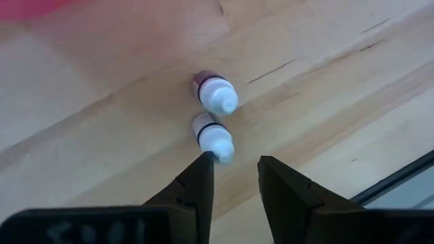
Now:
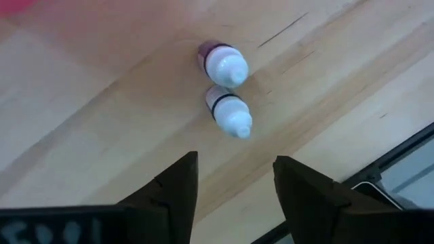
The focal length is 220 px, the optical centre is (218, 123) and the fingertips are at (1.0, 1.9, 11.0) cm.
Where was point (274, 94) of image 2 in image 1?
[258, 127]
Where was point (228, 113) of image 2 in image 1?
[212, 139]
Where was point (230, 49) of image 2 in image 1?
[224, 82]
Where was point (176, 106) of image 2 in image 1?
[164, 126]
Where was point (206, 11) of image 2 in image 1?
[205, 44]
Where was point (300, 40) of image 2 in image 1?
[285, 82]
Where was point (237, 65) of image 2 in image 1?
[228, 96]
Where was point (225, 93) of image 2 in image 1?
[211, 121]
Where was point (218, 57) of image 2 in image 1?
[211, 87]
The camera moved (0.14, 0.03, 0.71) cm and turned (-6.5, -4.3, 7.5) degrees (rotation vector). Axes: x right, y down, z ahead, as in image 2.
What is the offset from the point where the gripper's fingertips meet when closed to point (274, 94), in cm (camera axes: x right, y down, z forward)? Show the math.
In image 1: (258, 127)
Lens distortion: small
With the camera's turn undone = (258, 127) rotated by (6.5, 4.3, -7.5) degrees = (274, 95)
Shift in y = 95 − 94 = 1 px, too small to triangulate
Depth by eye ≈ 15.4 cm
Right of the camera = (x − centre x) × depth / focal length = (274 − 218) × 15.4 / 220 = 3.9 cm
Down from the camera = (y − centre y) × depth / focal length = (94 − 123) × 15.4 / 220 = -2.0 cm
From the fingertips = (right, down, depth) − fingertips = (3.9, -2.0, 15.4) − (1.0, 1.9, 11.0) = (2.9, -3.9, 4.4) cm
Between the fingers? no
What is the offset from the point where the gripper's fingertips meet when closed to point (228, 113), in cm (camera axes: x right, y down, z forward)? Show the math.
In image 1: (212, 139)
Lens distortion: small
With the camera's turn undone = (212, 139) rotated by (6.5, 4.3, -7.5) degrees = (229, 114)
Shift in x = 229 − 228 = 1 px, too small to triangulate
Depth by eye ≈ 10.6 cm
Right of the camera = (x − centre x) × depth / focal length = (228 − 218) × 10.6 / 220 = 0.5 cm
Down from the camera = (y − centre y) × depth / focal length = (113 − 123) × 10.6 / 220 = -0.5 cm
From the fingertips = (right, down, depth) − fingertips = (0.5, -0.5, 10.6) − (1.0, 1.9, 11.0) = (-0.5, -2.4, -0.4) cm
Between the fingers? no
